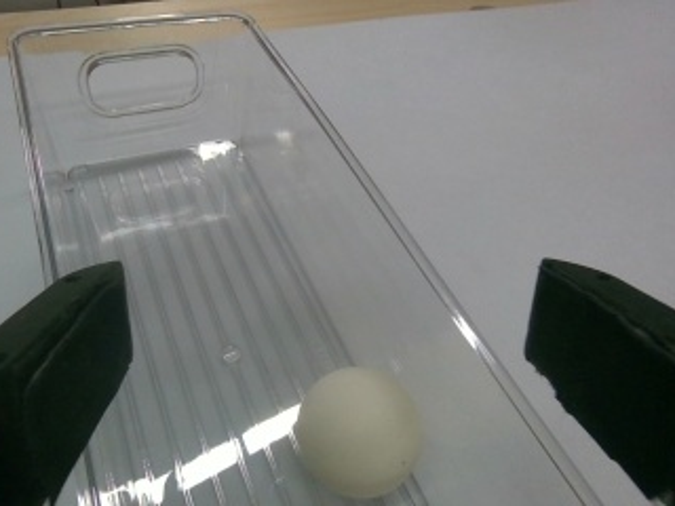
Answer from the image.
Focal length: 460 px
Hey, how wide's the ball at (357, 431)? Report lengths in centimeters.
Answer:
about 3.9 centimeters
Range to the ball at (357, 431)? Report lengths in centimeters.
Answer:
about 13.9 centimeters
